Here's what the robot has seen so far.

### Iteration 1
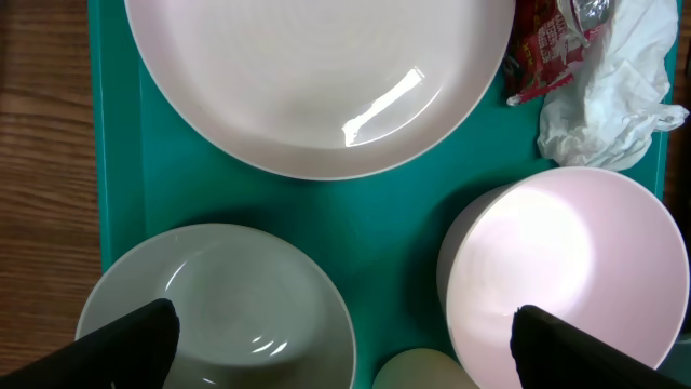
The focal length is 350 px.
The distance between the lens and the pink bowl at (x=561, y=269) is 20.7 centimetres.
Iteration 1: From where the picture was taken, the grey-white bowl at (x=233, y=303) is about 19.3 centimetres away.

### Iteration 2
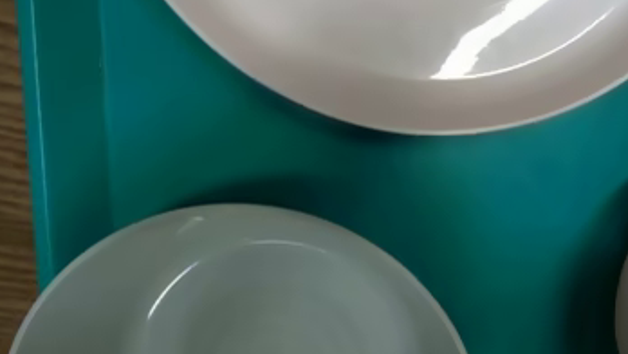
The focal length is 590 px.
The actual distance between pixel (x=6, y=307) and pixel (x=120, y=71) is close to 8.5 centimetres.
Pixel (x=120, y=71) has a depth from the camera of 19.0 centimetres.
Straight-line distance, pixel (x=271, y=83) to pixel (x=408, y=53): 4.3 centimetres.
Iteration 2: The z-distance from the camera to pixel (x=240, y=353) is 19.1 centimetres.
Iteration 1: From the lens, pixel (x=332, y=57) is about 18.5 centimetres away.
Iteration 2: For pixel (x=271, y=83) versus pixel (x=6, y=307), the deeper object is pixel (x=6, y=307).
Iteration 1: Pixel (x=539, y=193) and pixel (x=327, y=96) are 13.0 centimetres apart.
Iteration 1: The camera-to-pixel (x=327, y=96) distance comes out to 18.7 centimetres.
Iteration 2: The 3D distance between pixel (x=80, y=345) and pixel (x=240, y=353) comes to 4.6 centimetres.
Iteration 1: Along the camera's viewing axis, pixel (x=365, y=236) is 19.8 centimetres out.
